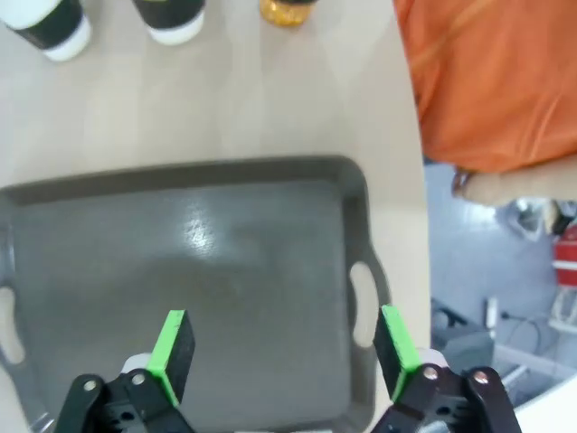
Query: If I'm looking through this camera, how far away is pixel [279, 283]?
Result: around 30.8 centimeters
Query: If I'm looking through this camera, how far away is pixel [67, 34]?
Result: around 24.1 centimeters
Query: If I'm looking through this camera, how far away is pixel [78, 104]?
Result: around 28.1 centimeters
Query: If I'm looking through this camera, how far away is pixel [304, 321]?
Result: around 31.1 centimeters
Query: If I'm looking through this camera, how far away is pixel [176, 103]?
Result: around 29.9 centimeters
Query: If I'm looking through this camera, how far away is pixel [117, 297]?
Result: around 28.1 centimeters
